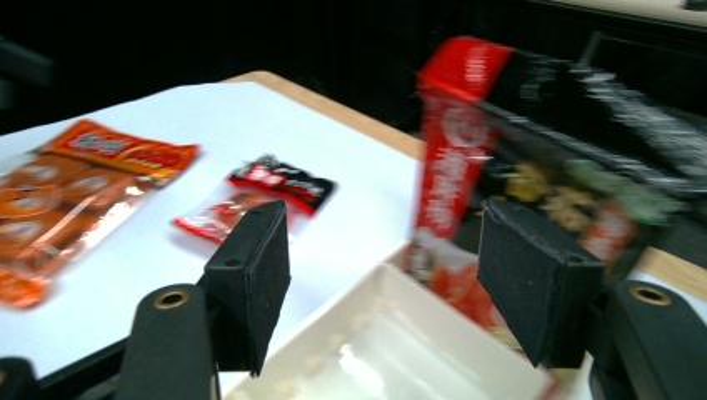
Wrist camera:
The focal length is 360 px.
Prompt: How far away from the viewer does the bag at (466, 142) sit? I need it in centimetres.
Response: Approx. 21.1 cm.

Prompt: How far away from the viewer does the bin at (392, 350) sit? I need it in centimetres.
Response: Approx. 27.7 cm.

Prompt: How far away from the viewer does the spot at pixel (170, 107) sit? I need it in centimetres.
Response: Approx. 57.8 cm.

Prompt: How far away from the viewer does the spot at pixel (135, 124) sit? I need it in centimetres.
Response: Approx. 53.4 cm.

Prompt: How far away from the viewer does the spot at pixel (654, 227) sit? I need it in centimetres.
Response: Approx. 13.8 cm.

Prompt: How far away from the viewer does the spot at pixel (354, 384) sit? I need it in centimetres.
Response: Approx. 25.8 cm.

